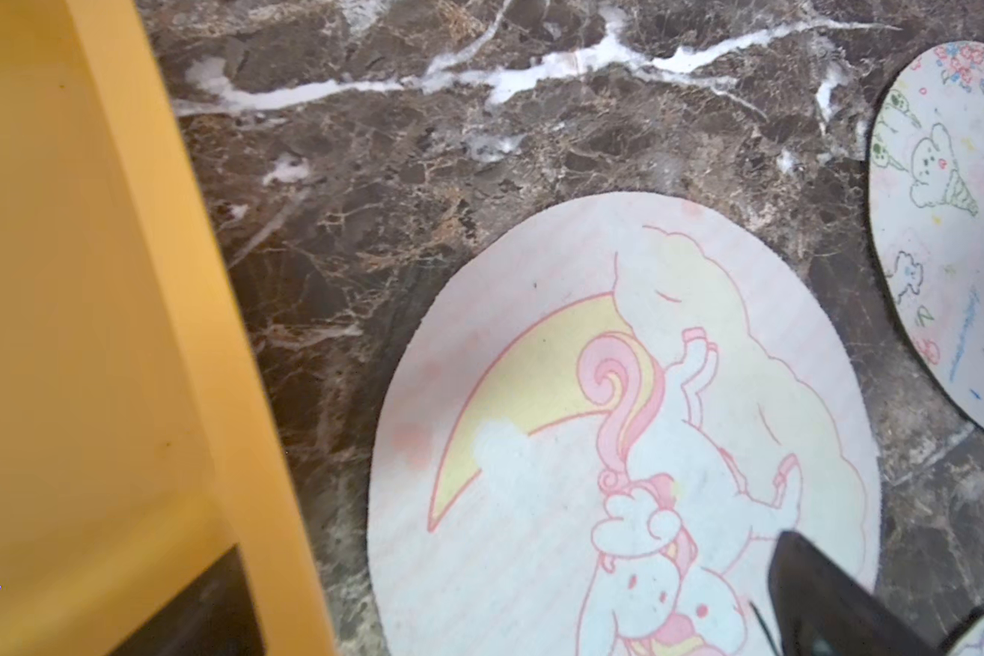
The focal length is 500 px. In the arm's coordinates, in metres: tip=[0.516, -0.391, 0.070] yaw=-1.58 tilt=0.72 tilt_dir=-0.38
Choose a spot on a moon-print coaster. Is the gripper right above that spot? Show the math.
Moon-print coaster: pixel (624, 414)
Going straight down, the gripper lands at: (468, 495)
Gap right in the image: about 0.051 m
Gap up in the image: about 0.019 m
Image right, in the arm's axes = (cos(yaw), sin(yaw)) = (cos(-1.58), sin(-1.58)) = (-0.009, -1.000)
Image up, in the arm's axes = (-sin(yaw), cos(yaw)) = (1.000, -0.009)
Move = gap right * image right + gap up * image up = 0.051 * (-0.009, -1.000) + 0.019 * (1.000, -0.009) = (0.019, -0.051) m
Target = tip + move = (0.516, -0.391) + (0.019, -0.051) = (0.535, -0.442) m
Length of the move = sqrt(0.019^2 + (-0.051)^2) = 0.054 m
Lined up (within 0.02 m)? 0.054 >= 0.02, so no
